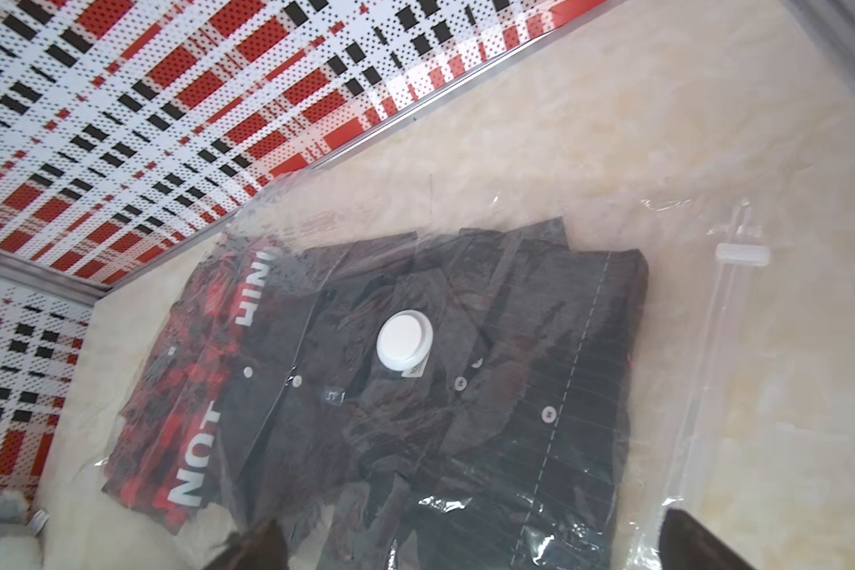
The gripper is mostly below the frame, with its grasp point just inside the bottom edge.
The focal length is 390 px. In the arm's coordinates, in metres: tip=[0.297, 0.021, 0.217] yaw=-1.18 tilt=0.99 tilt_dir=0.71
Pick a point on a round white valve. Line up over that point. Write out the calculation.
Round white valve: at (404, 340)
Spot straight below the gripper: (595, 537)
Error right in the picture ~ -0.148 m
Error up in the picture ~ 0.150 m
Picture right, in the arm's axes = (cos(yaw), sin(yaw)) = (cos(-1.18), sin(-1.18)) = (0.381, -0.925)
Picture up, in the arm's axes = (-sin(yaw), cos(yaw)) = (0.925, 0.381)
Move = error right * picture right + error up * picture up = -0.148 * (0.381, -0.925) + 0.150 * (0.925, 0.381) = (0.082, 0.194) m
Target = tip + move = (0.297, 0.021) + (0.082, 0.194) = (0.379, 0.215) m
Distance to move = sqrt(0.082**2 + 0.194**2) = 0.211 m
Lined up to begin with (within 0.02 m)? 0.211 >= 0.02, so no
